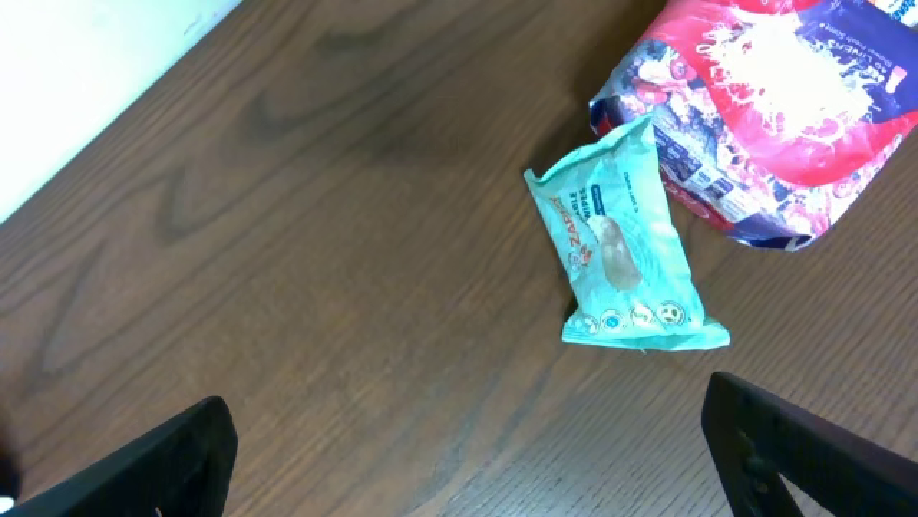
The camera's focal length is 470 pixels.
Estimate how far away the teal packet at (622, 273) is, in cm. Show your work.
True span ≈ 11.7 cm
Endpoints: (578, 149), (649, 348)
Span in the image = √((649 − 578)² + (348 − 149)²) = 211 px
Depth = focal length × true span ÷ span in the image = 470 × 11.7 ÷ 211 = 26.1 cm
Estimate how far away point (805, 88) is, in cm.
22.3
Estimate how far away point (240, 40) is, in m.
0.335
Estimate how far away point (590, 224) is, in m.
0.256
